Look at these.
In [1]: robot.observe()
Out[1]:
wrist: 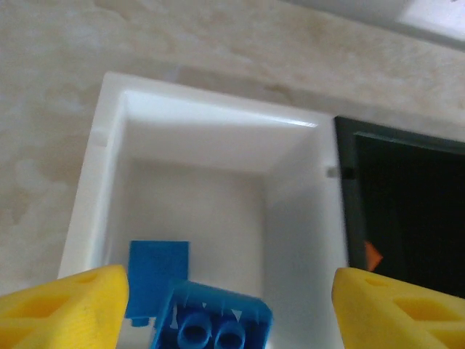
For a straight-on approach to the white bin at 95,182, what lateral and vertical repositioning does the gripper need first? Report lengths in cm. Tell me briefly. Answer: I'd say 5.4 cm left and 1.9 cm up.
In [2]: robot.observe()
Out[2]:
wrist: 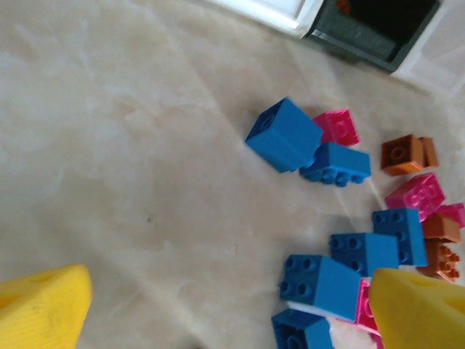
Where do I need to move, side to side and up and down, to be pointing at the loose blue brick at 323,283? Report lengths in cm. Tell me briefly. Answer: Just 5.8 cm right and 6.5 cm down.
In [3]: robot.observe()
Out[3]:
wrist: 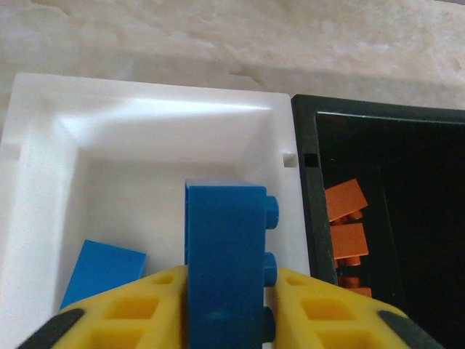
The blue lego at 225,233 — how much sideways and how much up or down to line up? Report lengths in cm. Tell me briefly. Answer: Needs 0.1 cm left and 2.9 cm up to point at the blue lego at 225,233.
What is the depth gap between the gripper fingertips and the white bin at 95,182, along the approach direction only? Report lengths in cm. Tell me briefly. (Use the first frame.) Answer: Close to 3.3 cm.
